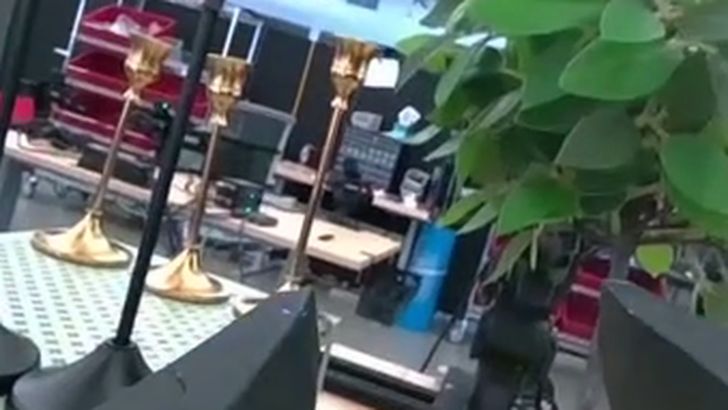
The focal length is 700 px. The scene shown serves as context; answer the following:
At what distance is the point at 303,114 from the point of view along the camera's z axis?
203.17 inches

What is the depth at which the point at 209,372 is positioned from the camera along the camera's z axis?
76 millimetres

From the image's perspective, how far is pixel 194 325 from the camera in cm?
41.3

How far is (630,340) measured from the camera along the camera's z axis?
9.1 centimetres

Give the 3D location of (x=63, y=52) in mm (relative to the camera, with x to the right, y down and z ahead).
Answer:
(-2179, -1110, 5135)

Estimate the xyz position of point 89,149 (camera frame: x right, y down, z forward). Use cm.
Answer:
(-94.7, -19.4, 244.7)

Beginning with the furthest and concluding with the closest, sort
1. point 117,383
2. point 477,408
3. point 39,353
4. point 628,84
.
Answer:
1. point 477,408
2. point 39,353
3. point 117,383
4. point 628,84

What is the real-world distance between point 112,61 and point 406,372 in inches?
184.67

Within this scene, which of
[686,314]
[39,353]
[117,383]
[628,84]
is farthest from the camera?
[39,353]

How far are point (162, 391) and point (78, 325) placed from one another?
31.9cm

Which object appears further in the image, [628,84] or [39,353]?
[39,353]

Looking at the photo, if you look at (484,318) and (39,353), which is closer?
(39,353)

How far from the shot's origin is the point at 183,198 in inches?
87.62

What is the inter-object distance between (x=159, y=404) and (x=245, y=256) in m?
3.62

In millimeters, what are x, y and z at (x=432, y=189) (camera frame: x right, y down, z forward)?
(466, -103, 4678)

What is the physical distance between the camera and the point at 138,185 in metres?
2.21

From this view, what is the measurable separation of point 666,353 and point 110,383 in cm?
22.2

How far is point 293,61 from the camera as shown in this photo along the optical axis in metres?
5.18

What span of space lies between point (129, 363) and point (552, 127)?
0.588 ft

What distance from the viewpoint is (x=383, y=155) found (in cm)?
493.2

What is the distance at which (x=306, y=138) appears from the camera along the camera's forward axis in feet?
16.88

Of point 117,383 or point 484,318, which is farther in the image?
point 484,318

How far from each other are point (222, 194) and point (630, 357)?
2291mm
